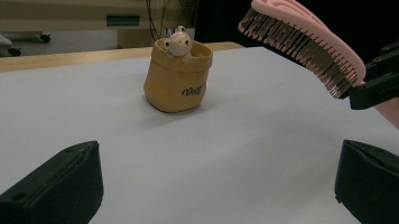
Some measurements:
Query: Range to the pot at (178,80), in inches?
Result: 11.7
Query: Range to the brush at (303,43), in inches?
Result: 7.7
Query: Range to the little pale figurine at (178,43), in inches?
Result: 10.4
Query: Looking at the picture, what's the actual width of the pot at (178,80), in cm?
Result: 7.4
